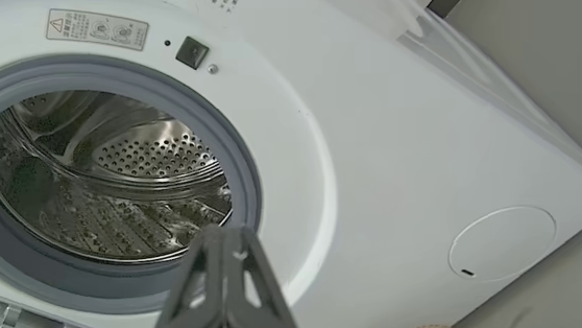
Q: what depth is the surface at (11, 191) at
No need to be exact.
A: 65 cm
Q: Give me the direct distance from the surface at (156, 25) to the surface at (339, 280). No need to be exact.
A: 34 cm
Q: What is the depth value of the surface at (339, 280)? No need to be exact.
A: 59 cm
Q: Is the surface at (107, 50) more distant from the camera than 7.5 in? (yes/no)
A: Yes
